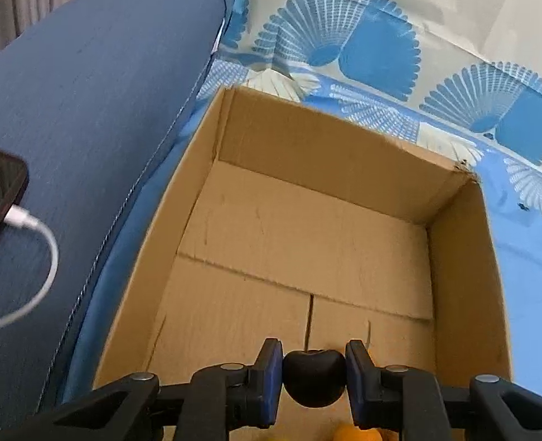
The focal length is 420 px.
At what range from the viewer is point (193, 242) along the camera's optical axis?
1.268 feet

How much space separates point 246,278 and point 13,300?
21.7cm

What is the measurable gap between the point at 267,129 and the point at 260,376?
34.3cm

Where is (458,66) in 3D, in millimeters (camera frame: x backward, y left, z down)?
(-585, -293, -254)

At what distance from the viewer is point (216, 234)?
400mm

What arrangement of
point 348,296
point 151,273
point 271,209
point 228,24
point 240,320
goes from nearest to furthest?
point 151,273 → point 240,320 → point 348,296 → point 271,209 → point 228,24

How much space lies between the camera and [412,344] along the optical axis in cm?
37.3

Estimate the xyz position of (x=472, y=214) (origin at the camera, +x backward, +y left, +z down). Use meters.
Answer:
(-0.387, -0.204, -0.009)

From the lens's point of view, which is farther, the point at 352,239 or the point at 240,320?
the point at 352,239

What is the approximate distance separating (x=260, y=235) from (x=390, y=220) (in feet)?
0.523

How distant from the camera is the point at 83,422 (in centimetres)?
7.4

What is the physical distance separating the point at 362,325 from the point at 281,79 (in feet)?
1.347

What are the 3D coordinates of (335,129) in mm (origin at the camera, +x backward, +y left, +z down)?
(-404, -63, -91)

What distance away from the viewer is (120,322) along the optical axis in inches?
8.97

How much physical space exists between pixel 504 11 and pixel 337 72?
29.4 cm

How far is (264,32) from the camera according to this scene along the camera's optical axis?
23.11 inches

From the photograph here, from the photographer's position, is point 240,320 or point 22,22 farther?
point 22,22

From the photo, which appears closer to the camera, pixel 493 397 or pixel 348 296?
pixel 493 397

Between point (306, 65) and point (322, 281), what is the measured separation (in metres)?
0.382

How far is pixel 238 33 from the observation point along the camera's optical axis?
0.593 m

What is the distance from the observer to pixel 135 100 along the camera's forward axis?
36.5cm

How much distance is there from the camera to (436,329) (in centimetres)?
38.5

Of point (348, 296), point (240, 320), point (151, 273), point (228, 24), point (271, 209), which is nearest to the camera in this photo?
point (151, 273)
